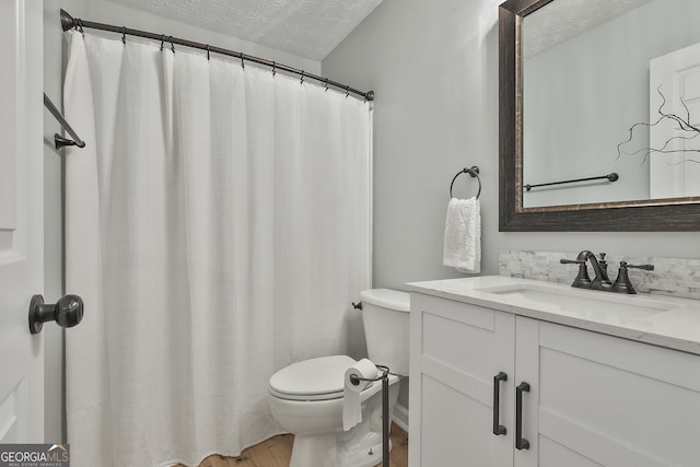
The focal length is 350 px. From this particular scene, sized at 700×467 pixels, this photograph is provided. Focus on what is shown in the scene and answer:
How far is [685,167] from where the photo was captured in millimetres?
942

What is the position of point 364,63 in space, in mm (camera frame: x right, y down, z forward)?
(94, -1076, 2195)

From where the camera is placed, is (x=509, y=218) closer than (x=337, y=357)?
Yes

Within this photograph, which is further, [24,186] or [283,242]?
[283,242]

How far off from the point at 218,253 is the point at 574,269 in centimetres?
147

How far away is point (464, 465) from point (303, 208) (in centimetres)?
134

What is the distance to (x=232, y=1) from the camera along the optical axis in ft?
6.45

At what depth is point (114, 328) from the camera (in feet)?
4.78

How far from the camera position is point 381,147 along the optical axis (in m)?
2.09

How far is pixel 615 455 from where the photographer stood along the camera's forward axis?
65 cm

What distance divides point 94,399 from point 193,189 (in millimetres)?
935

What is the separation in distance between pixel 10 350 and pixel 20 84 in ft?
1.15

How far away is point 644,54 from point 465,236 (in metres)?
0.79

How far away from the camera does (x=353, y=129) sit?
6.79 ft

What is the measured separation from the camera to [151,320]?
152 cm

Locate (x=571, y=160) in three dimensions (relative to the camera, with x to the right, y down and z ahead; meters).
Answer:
(0.77, -0.25, 1.20)

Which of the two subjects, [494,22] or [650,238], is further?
[494,22]

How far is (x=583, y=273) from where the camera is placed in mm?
1079

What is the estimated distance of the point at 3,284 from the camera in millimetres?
400

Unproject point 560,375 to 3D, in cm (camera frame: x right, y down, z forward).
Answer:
(45, 30, 74)

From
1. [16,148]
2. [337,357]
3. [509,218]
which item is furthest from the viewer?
[337,357]

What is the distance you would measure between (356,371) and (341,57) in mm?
2099

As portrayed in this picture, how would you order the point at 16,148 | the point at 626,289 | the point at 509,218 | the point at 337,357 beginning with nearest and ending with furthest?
the point at 16,148 < the point at 626,289 < the point at 509,218 < the point at 337,357
